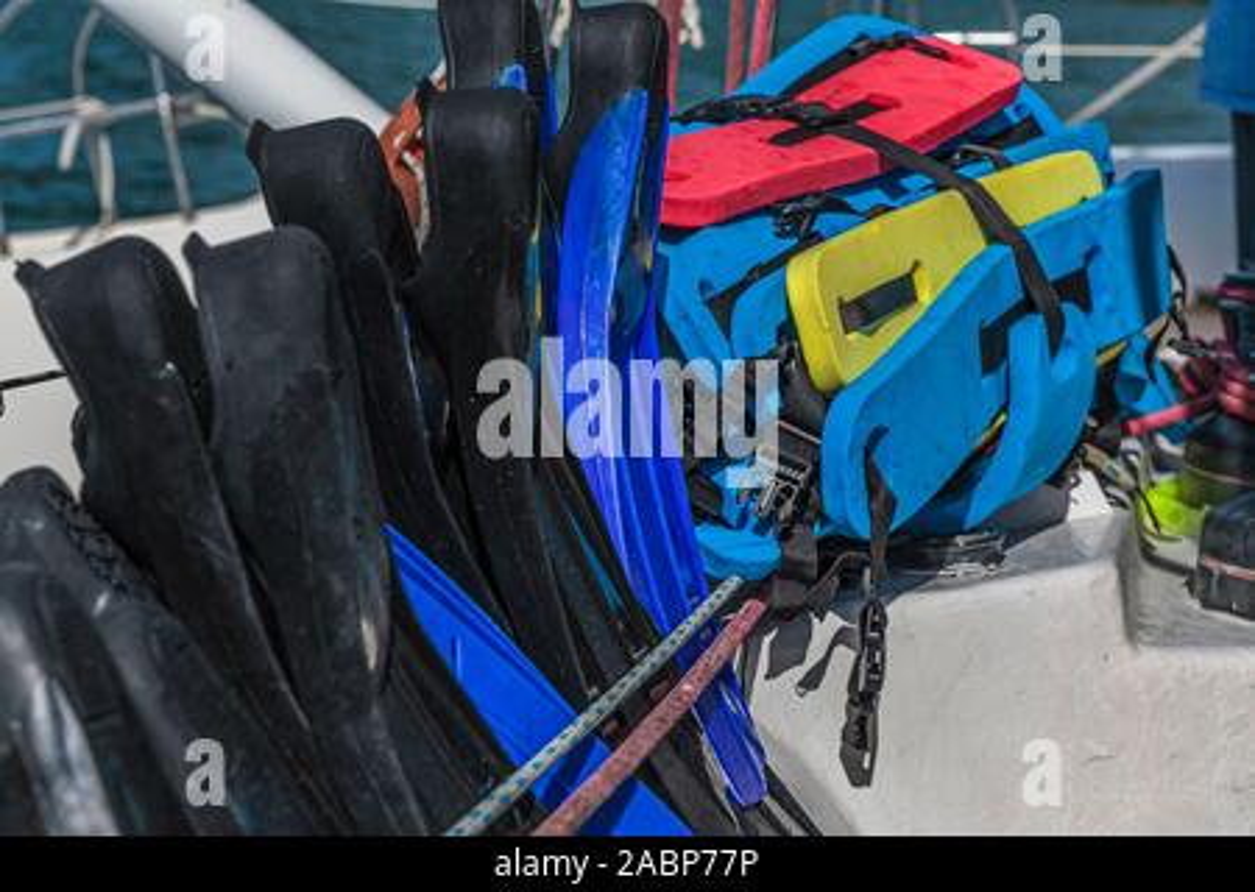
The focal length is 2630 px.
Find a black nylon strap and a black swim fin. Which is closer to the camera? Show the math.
Black nylon strap: pixel (910, 163), depth ≈ 239.9 cm
Black swim fin: pixel (483, 335), depth ≈ 198.5 cm
Comparison: 198.5 < 239.9
Answer: black swim fin
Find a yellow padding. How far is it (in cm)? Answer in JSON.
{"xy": [913, 263], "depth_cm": 229.2}
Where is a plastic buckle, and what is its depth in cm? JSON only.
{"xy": [787, 475], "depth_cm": 218.8}
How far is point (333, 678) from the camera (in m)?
1.796
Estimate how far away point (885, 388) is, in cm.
216.1
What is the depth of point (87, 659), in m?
1.688
